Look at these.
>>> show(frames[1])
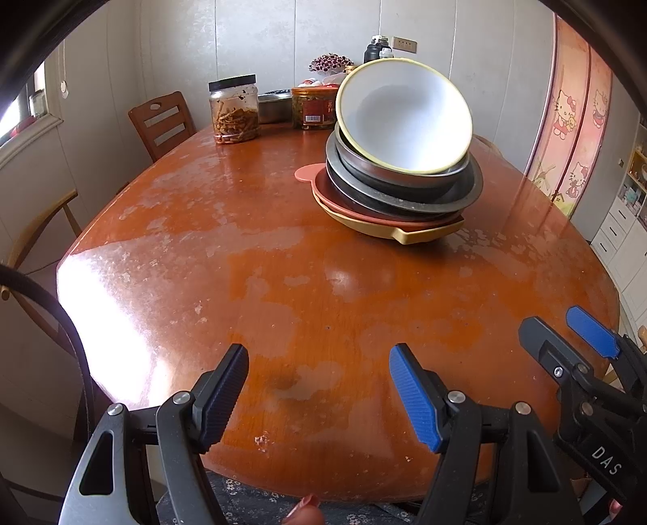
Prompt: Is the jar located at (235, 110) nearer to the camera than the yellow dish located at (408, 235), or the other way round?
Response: The yellow dish.

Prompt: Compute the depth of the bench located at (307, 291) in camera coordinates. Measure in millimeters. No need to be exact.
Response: Around 170 mm.

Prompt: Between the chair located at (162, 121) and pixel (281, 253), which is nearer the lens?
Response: Pixel (281, 253).

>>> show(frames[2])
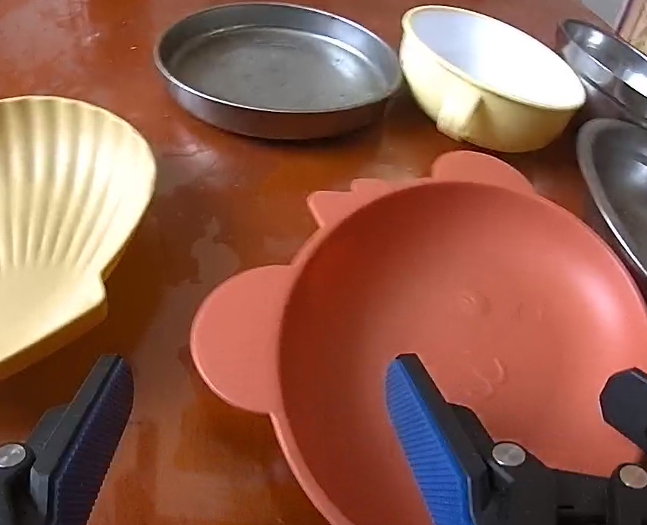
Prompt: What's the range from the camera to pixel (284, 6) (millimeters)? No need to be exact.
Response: Around 278 mm.

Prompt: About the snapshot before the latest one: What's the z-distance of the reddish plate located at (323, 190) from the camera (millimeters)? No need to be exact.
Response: Around 197 mm.

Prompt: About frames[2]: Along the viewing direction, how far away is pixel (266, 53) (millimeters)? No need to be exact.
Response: Around 271 mm.

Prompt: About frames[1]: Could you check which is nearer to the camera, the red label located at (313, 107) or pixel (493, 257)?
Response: Pixel (493, 257).

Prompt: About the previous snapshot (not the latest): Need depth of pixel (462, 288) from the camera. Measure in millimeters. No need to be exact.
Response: Around 173 mm.

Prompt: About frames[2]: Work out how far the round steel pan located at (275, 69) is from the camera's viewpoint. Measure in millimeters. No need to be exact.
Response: Around 261 mm.

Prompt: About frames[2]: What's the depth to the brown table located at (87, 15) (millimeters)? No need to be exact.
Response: Around 287 mm.

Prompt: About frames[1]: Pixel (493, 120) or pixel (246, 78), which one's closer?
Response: Pixel (246, 78).

